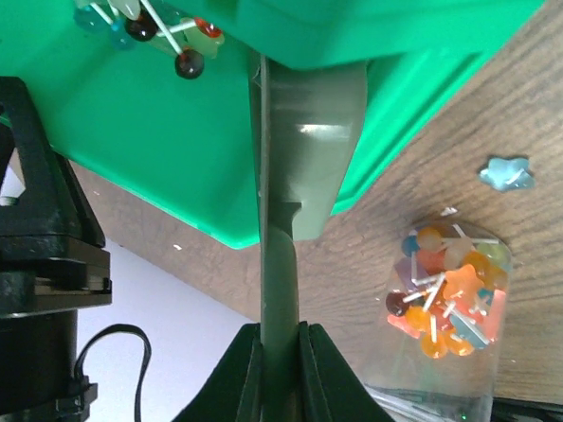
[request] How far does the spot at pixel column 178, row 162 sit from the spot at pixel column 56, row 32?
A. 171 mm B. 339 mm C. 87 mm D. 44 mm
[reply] C
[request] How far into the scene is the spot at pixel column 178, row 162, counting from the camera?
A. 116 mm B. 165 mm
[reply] B
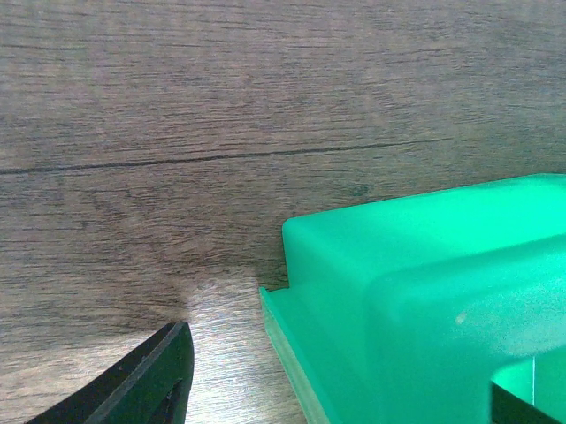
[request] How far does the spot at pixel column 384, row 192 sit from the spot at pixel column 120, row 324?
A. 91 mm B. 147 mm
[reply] A
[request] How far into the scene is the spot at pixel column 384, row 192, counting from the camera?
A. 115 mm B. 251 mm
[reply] A
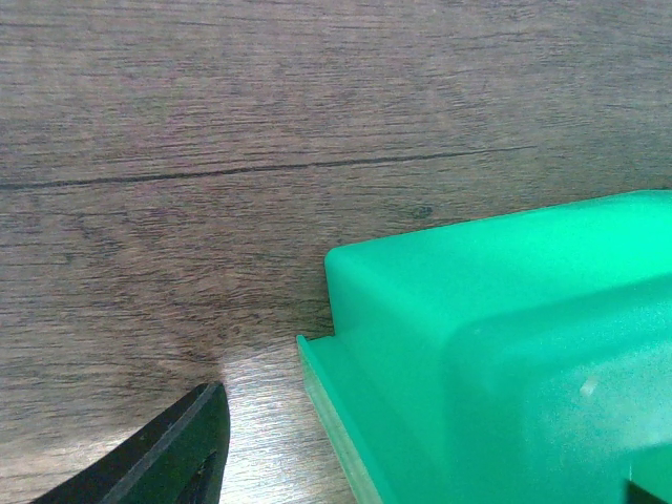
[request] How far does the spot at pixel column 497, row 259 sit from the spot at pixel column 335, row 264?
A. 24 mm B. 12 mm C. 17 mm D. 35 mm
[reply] D
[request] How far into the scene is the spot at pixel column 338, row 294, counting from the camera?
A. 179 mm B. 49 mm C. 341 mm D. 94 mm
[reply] D
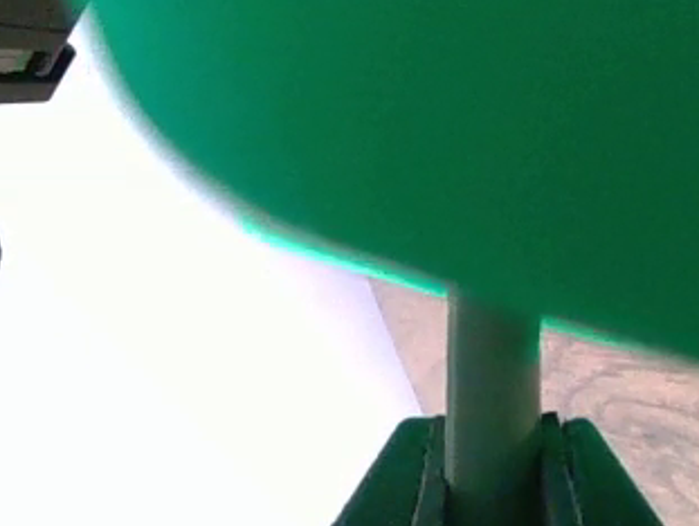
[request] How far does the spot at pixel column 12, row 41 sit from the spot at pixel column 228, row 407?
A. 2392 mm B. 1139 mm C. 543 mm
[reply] C
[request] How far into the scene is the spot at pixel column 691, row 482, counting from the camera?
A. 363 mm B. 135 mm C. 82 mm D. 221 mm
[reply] D
